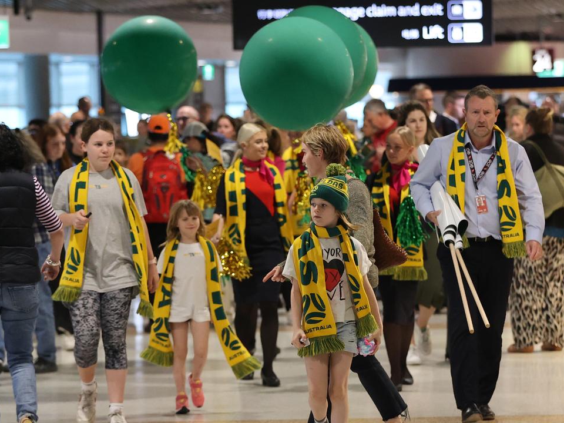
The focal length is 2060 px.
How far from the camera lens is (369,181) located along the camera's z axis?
13824 millimetres

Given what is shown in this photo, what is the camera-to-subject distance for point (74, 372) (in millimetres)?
15639

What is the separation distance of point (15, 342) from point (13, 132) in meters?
1.25

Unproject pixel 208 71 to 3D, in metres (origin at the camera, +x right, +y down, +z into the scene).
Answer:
(-1.66, -3.17, 46.90)

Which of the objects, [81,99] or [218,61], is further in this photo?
[218,61]

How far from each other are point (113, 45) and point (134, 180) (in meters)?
1.46

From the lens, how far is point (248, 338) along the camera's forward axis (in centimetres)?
1464

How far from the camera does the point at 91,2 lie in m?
44.2

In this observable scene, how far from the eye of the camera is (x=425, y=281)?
1508 cm

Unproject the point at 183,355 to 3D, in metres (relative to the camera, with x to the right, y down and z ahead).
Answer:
(-0.60, 0.88, 12.61)

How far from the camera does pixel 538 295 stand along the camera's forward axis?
16.3 meters

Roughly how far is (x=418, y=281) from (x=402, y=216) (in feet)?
2.10

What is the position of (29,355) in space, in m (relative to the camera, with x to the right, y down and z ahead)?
(-1.32, 0.76, 10.81)

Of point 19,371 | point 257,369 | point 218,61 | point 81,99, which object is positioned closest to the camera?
point 19,371

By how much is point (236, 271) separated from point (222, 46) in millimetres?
37281

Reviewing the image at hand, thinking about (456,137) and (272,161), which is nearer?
(456,137)

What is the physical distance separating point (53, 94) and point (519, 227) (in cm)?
4265

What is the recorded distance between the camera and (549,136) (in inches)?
639

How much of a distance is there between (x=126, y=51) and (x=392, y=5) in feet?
17.0

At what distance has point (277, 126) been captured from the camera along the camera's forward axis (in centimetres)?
1195

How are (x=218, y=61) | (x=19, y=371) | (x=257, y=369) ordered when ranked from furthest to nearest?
(x=218, y=61) → (x=257, y=369) → (x=19, y=371)

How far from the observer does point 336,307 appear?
910 centimetres
